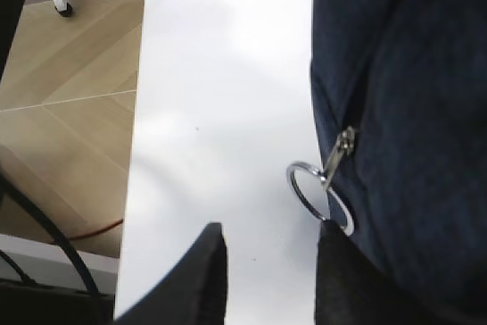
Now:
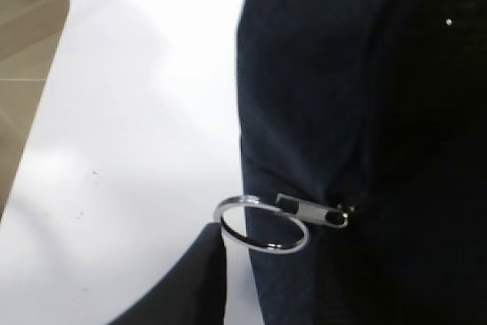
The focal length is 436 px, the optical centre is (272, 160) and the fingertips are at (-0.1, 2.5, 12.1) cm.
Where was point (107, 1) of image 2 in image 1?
out of view
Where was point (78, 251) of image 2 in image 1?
[198, 191]
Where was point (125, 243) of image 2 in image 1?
[234, 180]
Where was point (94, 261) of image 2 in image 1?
[212, 197]
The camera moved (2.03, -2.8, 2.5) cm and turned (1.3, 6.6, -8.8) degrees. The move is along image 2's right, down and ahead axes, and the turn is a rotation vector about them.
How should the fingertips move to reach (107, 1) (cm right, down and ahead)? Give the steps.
Match in image 1: out of view, so can't triangulate
Depth by eye ~ 30.2 cm
Right of the camera ~ -11.3 cm
Down from the camera ~ -10.9 cm
Offset = (right, down, depth) - fingertips = (-11.3, -10.9, 30.2) - (-0.1, 2.5, 12.1) = (-11.2, -13.4, 18.1) cm
Between the fingers? no
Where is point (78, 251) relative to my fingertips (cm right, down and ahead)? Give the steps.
Match in image 1: (198, 191)
Lens distortion: small
With the camera's turn undone = (198, 191) rotated by (-1.3, -6.6, 8.8) degrees = (140, 186)
Disparity in y = 186 - 251 = -65 px
Pixels from centre = 186 - 160 = 26 px
Depth = (focal length * move down - pixels from centre * move ahead) / disparity = (436 * (-2.8) - 26 * 2.5) / (-65) = (-1220.8 - 65) / (-65) = -1285.8 / (-65) = 19.8 cm
Right of the camera ~ -8.6 cm
Down from the camera ~ 4.1 cm
Offset = (right, down, depth) - fingertips = (-8.6, 4.1, 19.8) - (-0.1, 2.5, 12.1) = (-8.5, 1.6, 7.7) cm
Between the fingers? no
